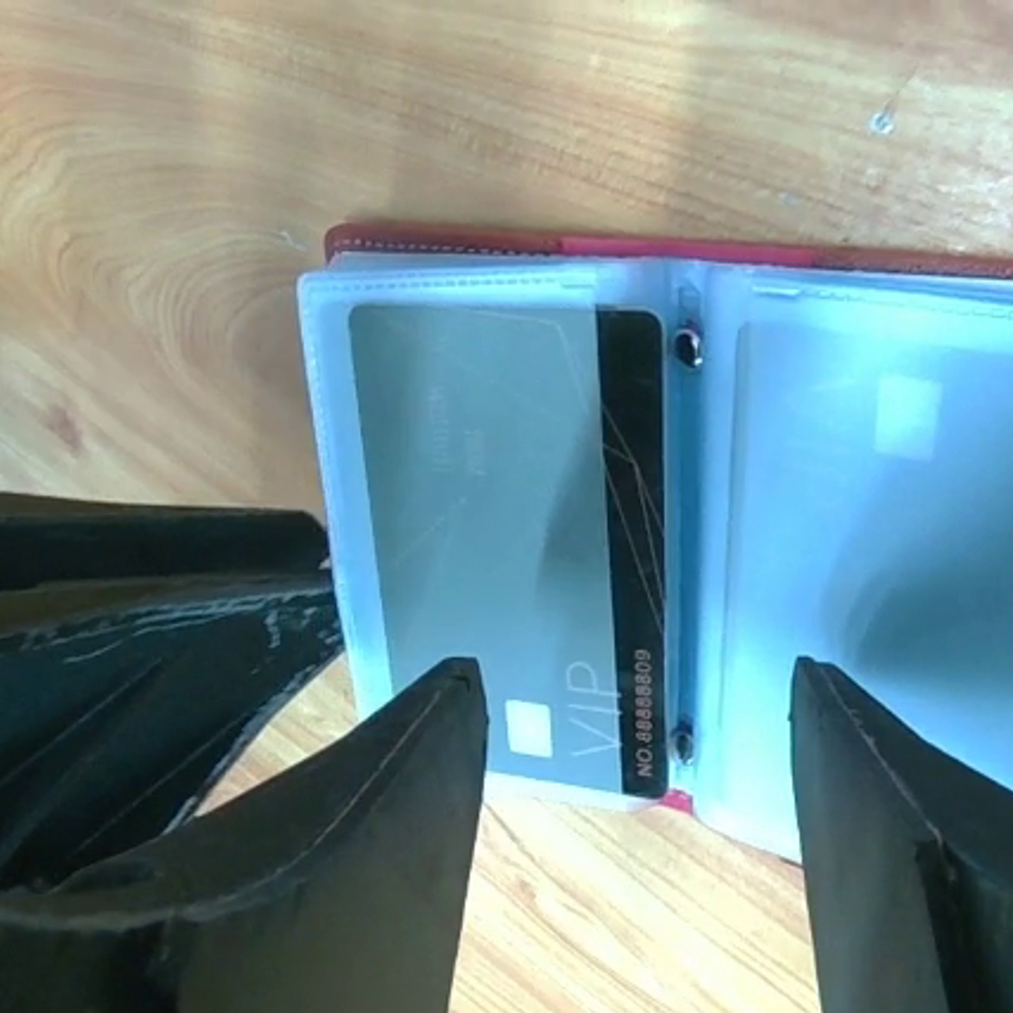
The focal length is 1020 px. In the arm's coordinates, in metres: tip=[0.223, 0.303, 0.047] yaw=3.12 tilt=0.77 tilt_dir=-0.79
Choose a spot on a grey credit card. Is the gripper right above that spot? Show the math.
Grey credit card: at (508, 392)
Spot straight below the gripper: (665, 640)
Offset right in the picture ≈ -0.027 m
Offset up in the picture ≈ 0.037 m
Picture right, in the arm's axes = (cos(yaw), sin(yaw)) = (cos(3.12), sin(3.12)) = (-1.000, 0.022)
Picture up, in the arm's axes = (-sin(yaw), cos(yaw)) = (-0.022, -1.000)
Move = offset right × picture right + offset up × picture up = -0.027 × (-1.000, 0.022) + 0.037 × (-0.022, -1.000) = (0.026, -0.038) m
New position = tip + move = (0.223, 0.303) + (0.026, -0.038) = (0.249, 0.265) m
Length of the move = √(0.026² + (-0.038)²) = 0.046 m
Lined up (within 0.02 m)? 0.046 ≥ 0.02, so no
